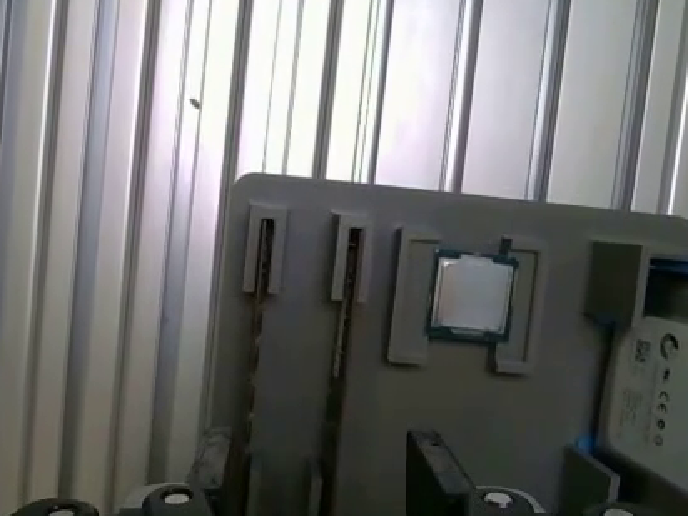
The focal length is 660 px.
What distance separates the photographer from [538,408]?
0.304 metres

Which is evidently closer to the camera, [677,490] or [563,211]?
[677,490]

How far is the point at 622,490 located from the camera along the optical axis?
281mm

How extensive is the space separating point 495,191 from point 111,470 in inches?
8.41

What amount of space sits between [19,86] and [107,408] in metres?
0.148

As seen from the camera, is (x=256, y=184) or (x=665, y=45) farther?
(x=665, y=45)

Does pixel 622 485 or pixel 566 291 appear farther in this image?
pixel 566 291

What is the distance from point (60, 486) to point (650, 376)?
10.04 inches

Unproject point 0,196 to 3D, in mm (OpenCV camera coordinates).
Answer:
(-151, -27, 276)

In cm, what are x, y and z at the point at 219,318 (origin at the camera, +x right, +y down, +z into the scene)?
(-5.5, 2.6, 28.6)

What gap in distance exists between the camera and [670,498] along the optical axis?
253 mm

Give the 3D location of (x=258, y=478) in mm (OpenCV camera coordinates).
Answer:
(-38, 98, 289)

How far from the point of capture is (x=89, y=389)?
0.936 ft

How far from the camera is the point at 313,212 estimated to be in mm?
286

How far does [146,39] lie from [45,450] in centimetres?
18.9

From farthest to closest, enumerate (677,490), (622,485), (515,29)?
(515,29) → (622,485) → (677,490)

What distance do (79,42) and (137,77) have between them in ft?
0.097

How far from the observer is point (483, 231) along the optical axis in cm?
29.5

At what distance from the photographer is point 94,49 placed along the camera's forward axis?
0.913 feet

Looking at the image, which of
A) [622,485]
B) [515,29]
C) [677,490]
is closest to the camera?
[677,490]

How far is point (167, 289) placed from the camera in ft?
0.947

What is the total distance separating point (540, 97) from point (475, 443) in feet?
0.516

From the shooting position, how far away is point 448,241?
0.292 m
